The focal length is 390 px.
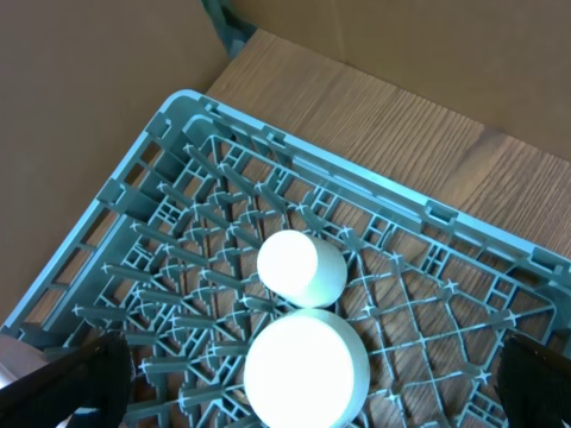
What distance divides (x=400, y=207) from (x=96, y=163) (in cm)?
39.3

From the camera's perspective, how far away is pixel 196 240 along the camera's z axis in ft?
1.639

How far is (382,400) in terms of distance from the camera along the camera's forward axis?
1.258 ft

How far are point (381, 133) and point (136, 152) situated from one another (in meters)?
0.301

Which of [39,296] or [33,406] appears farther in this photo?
[39,296]

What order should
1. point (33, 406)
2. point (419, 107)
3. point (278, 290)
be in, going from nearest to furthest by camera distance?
point (33, 406)
point (278, 290)
point (419, 107)

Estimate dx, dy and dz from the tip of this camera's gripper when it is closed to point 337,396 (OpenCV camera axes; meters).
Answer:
(0.037, 0.120, 0.229)

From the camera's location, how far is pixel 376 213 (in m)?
0.439

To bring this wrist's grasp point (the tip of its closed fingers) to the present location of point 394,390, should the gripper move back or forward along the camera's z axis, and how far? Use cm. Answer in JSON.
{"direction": "forward", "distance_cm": 28.3}

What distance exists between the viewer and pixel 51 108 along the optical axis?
1.464 feet

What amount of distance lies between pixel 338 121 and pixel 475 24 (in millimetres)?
209

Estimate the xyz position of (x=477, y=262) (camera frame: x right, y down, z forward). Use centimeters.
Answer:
(20.4, 5.1, 39.3)

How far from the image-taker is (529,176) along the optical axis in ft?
1.377

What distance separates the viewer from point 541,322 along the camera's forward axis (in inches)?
14.25

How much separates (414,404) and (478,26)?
14.51 inches

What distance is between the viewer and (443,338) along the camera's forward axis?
385 millimetres

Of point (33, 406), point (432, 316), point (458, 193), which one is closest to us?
point (33, 406)

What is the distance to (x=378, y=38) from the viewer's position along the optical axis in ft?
1.471

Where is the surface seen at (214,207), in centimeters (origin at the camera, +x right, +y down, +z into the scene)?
(-8.9, -0.8, 50.4)

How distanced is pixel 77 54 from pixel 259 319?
0.359 meters

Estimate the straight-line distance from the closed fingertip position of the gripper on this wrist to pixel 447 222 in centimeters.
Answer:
29.6

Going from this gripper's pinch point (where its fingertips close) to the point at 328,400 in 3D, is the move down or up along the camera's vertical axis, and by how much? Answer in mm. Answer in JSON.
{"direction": "down", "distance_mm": 124}

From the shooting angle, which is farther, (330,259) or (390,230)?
(390,230)

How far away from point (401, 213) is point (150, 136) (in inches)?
12.03

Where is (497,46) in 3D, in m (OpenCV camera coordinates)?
(0.200, -0.157, 0.346)

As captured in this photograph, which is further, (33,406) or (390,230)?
(390,230)

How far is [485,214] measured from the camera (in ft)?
1.380
